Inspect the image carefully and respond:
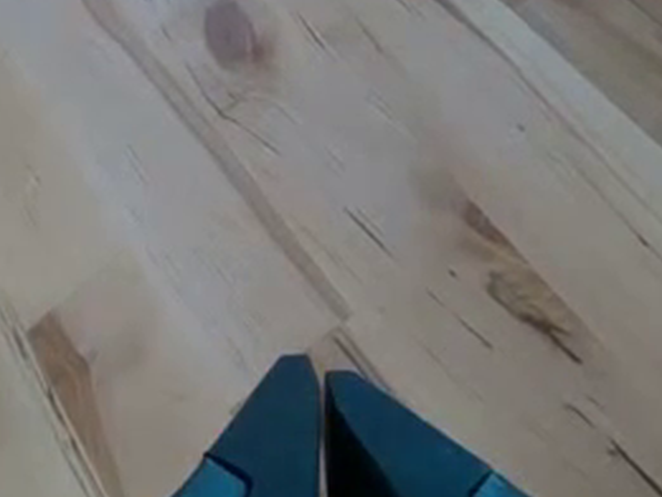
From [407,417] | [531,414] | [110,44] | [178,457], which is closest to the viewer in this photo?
[407,417]

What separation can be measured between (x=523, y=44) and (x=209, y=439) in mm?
142

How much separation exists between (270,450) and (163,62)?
21.8cm

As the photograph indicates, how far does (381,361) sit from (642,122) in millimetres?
92

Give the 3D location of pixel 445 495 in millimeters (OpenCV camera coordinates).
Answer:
(9, 21, 71)

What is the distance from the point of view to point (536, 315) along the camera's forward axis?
214mm

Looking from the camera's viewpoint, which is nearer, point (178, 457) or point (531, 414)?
point (531, 414)

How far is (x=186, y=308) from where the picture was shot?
0.243 metres

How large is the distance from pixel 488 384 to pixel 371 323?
0.114ft

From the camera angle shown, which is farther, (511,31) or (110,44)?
(110,44)

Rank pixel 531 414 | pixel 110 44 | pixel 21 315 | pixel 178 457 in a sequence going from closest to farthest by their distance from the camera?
pixel 531 414, pixel 178 457, pixel 21 315, pixel 110 44

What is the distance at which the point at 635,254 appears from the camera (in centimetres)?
21.2

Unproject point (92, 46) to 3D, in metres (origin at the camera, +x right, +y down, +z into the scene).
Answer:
(-0.084, -0.071, 0.285)

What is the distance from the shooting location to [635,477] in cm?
19.6

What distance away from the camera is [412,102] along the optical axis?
242mm

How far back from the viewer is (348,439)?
0.085 m

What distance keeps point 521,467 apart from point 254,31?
0.155 meters

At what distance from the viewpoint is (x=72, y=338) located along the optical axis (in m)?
0.252

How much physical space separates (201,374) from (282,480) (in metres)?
0.168

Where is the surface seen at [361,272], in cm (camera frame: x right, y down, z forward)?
(0.8, 0.7, 23.1)

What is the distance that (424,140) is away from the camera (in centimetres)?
23.7

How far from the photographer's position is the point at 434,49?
0.804ft
